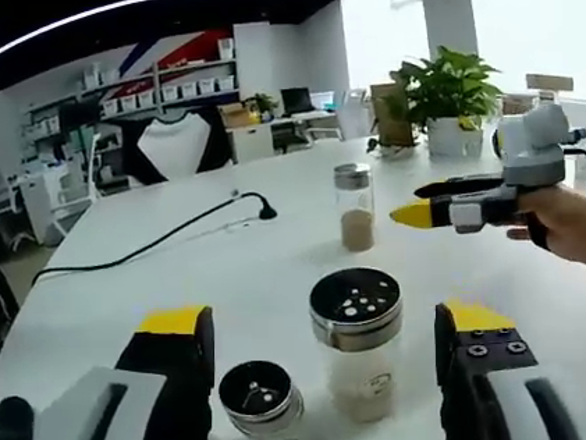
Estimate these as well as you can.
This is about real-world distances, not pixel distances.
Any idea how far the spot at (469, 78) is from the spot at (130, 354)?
96.3 centimetres
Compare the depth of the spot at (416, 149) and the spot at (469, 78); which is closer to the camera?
the spot at (469, 78)
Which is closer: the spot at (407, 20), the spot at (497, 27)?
the spot at (497, 27)
